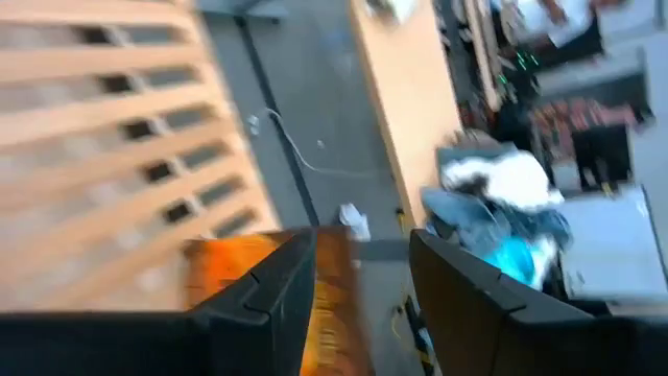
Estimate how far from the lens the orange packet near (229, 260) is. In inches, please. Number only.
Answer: 7.3
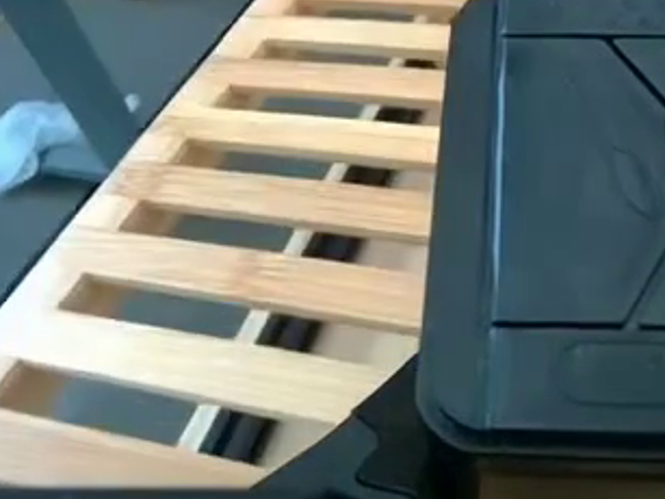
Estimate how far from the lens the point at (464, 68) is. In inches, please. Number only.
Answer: 3.3
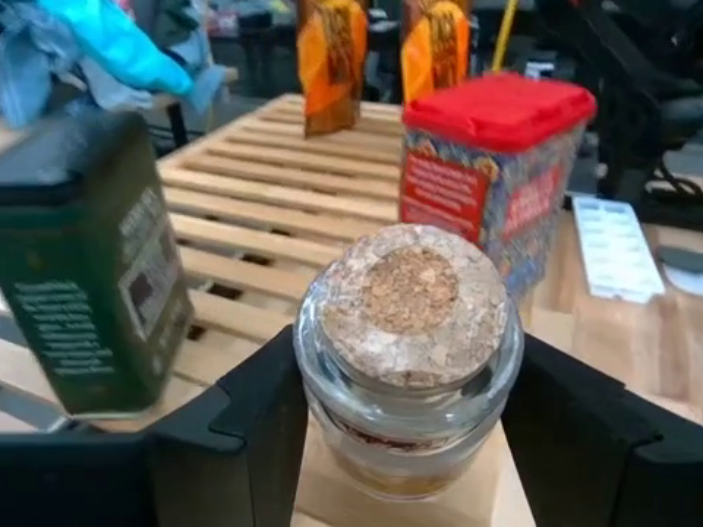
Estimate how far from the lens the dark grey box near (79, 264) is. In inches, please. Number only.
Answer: 4.6
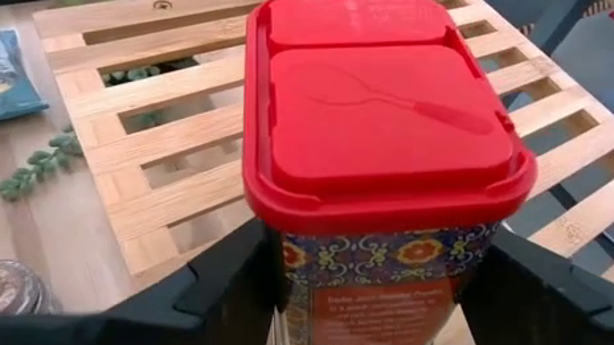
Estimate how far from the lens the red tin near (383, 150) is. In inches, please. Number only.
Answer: 2.6
